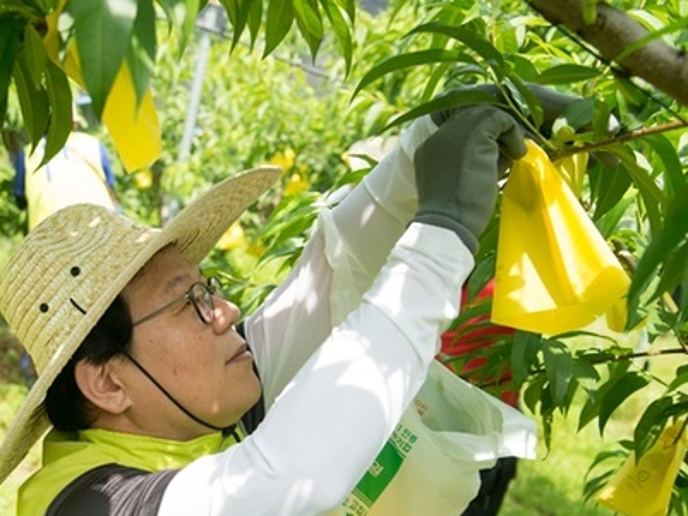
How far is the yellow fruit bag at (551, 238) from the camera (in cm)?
113.3
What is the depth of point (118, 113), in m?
1.103
